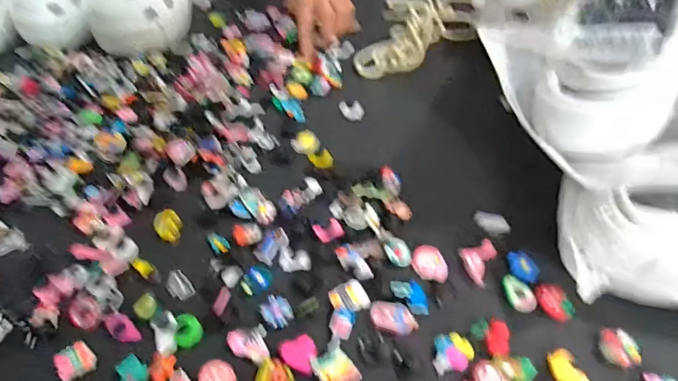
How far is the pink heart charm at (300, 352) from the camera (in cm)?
33.5
